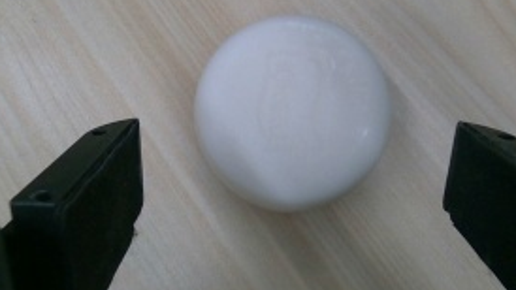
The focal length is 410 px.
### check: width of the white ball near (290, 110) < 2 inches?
no

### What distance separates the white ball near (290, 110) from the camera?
5.1 inches

